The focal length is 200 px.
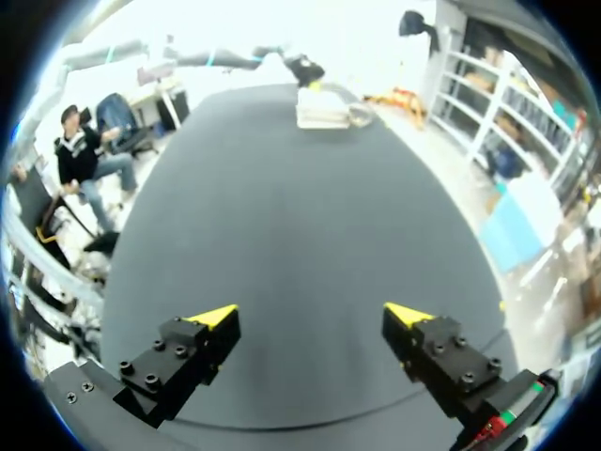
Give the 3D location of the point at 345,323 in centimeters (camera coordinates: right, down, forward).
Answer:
(4.1, 10.5, 21.6)

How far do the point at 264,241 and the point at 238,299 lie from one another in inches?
3.44

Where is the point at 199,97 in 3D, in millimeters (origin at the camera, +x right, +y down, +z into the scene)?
(-1544, -1908, 1982)

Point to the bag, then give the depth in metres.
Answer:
[324, 110], 0.452 metres

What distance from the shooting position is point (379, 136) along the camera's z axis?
0.483m

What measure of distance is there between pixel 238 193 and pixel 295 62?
1.864 ft

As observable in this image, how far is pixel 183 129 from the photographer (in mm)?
502

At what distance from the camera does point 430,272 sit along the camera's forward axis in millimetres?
258

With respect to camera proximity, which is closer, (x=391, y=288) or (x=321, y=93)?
(x=391, y=288)

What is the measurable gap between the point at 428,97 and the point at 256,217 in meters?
3.898

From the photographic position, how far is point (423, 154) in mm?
1958

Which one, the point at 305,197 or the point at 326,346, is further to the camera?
the point at 305,197

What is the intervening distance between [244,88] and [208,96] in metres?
0.187

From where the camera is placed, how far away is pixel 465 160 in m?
2.078

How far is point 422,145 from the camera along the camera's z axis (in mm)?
2091

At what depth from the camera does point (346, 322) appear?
21.7 centimetres

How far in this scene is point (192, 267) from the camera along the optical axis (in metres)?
0.243

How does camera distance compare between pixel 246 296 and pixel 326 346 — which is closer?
pixel 326 346
